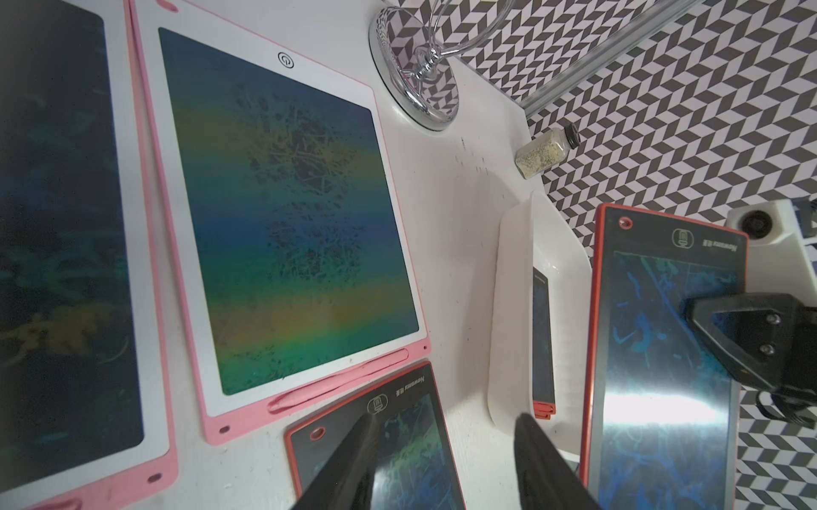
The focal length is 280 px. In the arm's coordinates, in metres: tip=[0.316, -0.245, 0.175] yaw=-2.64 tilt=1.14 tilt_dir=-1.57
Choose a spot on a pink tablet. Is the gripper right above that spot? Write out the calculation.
Pink tablet: pixel (296, 273)
Spot straight below the gripper: (267, 425)
Error right in the picture ≈ -0.005 m (as if seen from straight overhead; perspective puts the point's pixel right of the landing spot)
Error up in the picture ≈ 0.100 m
Picture right, in the arm's axes = (cos(yaw), sin(yaw)) = (cos(-2.64), sin(-2.64)) = (-0.877, -0.481)
Picture up, in the arm's axes = (-sin(yaw), cos(yaw)) = (0.481, -0.877)
Move = error right × picture right + error up × picture up = -0.005 × (-0.877, -0.481) + 0.100 × (0.481, -0.877) = (0.052, -0.085) m
Target = tip + move = (0.316, -0.245) + (0.052, -0.085) = (0.368, -0.330) m
Distance to move = √(0.052² + (-0.085)²) = 0.100 m
Lined up (within 0.02 m)? 0.100 ≥ 0.02, so no
